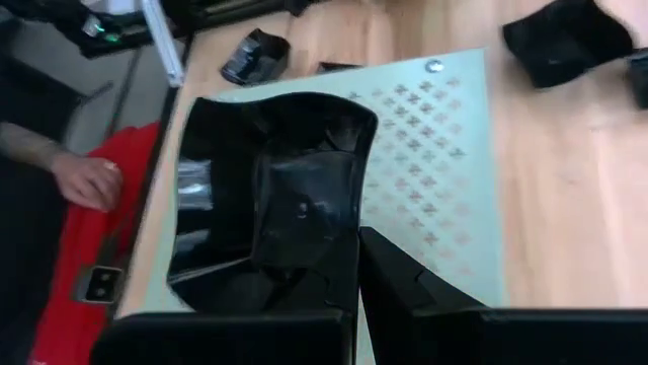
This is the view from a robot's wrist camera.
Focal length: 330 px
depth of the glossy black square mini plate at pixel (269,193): 13.4 centimeters
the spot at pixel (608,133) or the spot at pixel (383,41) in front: the spot at pixel (608,133)
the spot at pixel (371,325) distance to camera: 8.7 centimeters
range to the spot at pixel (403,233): 17.6 centimeters
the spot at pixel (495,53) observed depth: 36.1 centimeters
